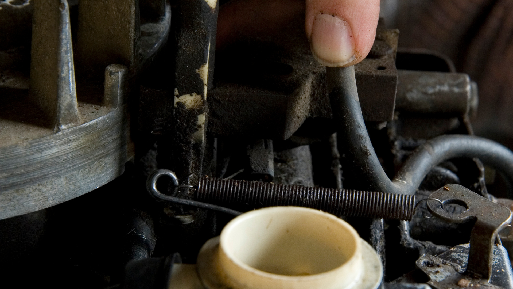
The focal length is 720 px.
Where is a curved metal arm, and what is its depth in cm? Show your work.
Pixel: (180, 200)
Edge pixels: (146, 180), (237, 215)
Apparent span = √((237 - 146)² + (215 - 180)²) = 97 px
True span ≈ 2.3 cm
Depth = focal length · true span / apparent span = 720 · 2.3 / 97 = 17.1 cm
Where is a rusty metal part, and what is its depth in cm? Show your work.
Pixel: (304, 198)
Edge pixels: (197, 190), (414, 206)
Apparent span = √((414 - 197)² + (206 - 190)²) = 218 px
True span ≈ 5.3 cm
Depth = focal length · true span / apparent span = 720 · 5.3 / 218 = 17.5 cm
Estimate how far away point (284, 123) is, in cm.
18.3
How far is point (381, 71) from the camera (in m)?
0.192
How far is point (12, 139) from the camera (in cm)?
15.5
